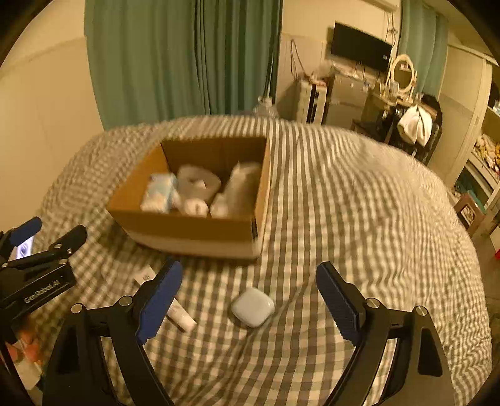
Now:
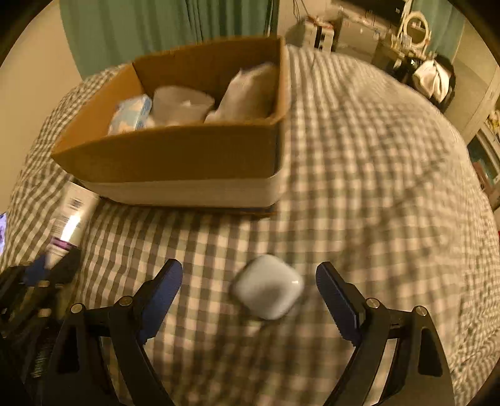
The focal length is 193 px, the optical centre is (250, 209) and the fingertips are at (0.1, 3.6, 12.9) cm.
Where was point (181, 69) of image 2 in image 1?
[198, 152]
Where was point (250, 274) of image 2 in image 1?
[241, 299]
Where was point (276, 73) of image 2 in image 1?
[260, 172]
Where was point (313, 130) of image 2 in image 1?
[289, 204]
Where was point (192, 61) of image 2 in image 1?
[205, 148]
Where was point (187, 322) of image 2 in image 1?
[199, 328]
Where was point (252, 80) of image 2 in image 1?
[246, 176]
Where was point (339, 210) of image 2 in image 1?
[301, 259]
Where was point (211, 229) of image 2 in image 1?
[217, 270]
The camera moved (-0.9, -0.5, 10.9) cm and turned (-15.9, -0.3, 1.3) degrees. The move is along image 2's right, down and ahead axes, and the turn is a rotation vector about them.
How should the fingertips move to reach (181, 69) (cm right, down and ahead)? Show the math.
Match in image 1: (198, 152)
Lens distortion: too large to triangulate
Estimated depth: about 20.2 cm
Right of the camera: about -9.4 cm
Down from the camera: about -19.4 cm
From the fingertips = (right, down, depth) - fingertips = (-9.4, -19.4, 20.2) - (0.1, 3.6, 12.9) = (-9.5, -23.0, 7.3) cm
Between the fingers? no
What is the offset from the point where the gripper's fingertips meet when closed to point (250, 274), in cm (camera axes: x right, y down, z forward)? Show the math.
Match in image 1: (241, 299)
Lens distortion: too large to triangulate
Estimated depth: about 15.4 cm
Right of the camera: about 0.1 cm
Down from the camera: about 5.4 cm
From the fingertips = (right, down, depth) - fingertips = (0.1, 5.4, 15.4) - (0.1, 3.6, 12.9) = (0.0, 1.8, 2.5) cm
Between the fingers? no
